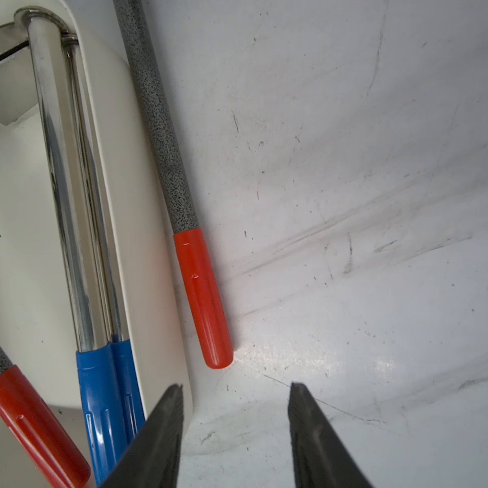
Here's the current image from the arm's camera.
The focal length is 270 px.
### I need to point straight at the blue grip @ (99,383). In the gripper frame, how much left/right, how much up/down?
11 centimetres to the left, then 9 centimetres down

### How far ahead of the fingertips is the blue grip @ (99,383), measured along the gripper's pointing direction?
8 centimetres

